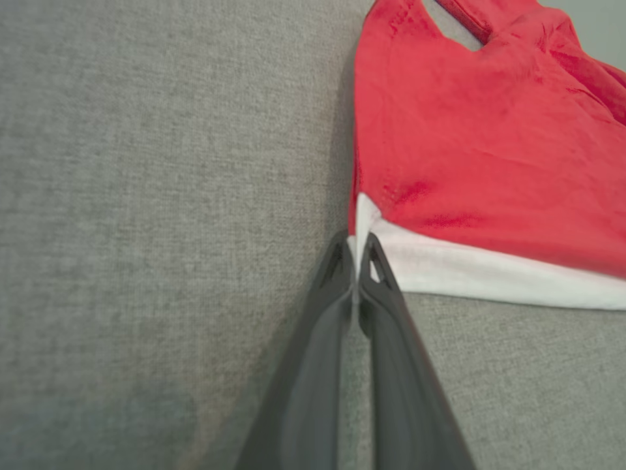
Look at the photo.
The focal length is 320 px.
Query: Say the depth of the spot at pixel (377, 200). (Unit: inches)
Result: 4.3 inches.
Query: What distance is the spot at pixel (484, 256) from the camera at in inches?
Result: 4.6 inches.
Query: Give me the range from the camera to the spot at pixel (582, 106). (Unit: inches)
Result: 8.0 inches.
Query: How far from the camera would you say the spot at pixel (57, 432) is in inches?
Result: 2.6 inches.
Query: how about the spot at pixel (47, 210), is it farther than 2 inches from the camera
Result: Yes.
